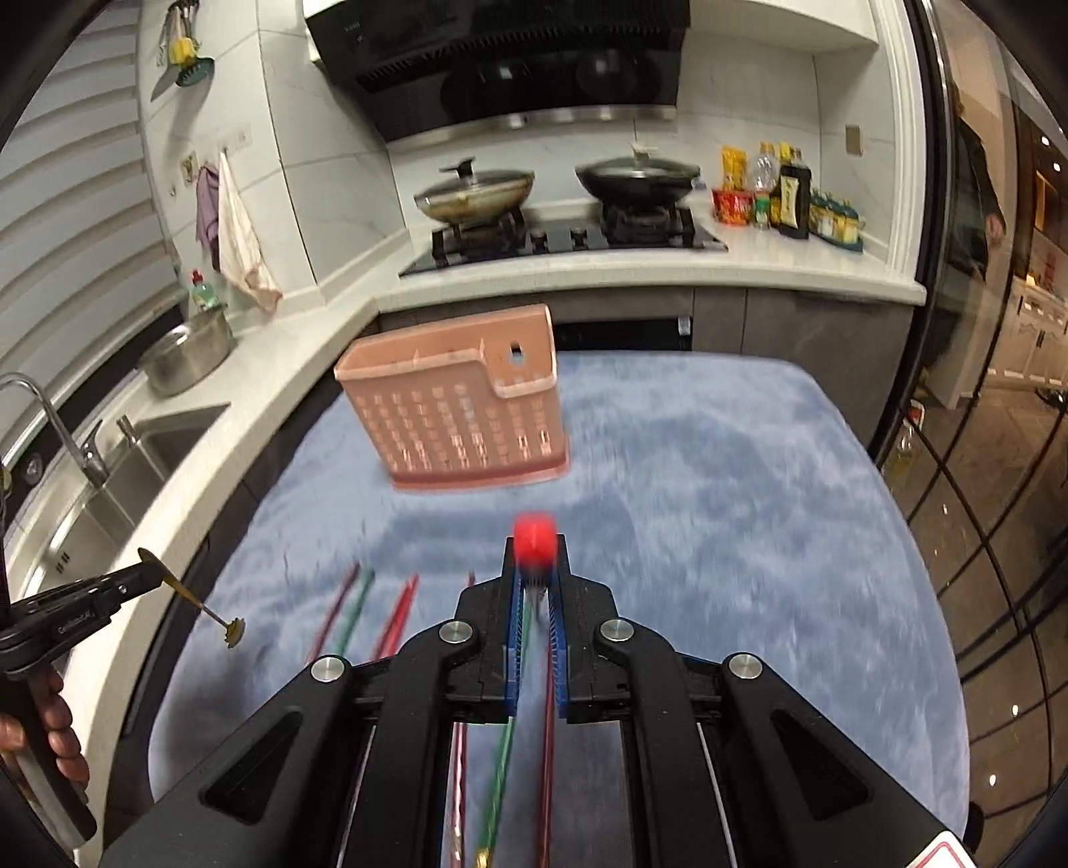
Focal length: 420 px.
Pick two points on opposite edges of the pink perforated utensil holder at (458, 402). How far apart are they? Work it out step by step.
True span ≈ 16.0 cm
Opposite edges: (438, 322), (465, 487)
Span in pixels = √((465 - 438)² + (487 - 322)²) = 167 px
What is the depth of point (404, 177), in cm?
111.5
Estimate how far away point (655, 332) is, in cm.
83.8
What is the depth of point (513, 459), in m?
0.39
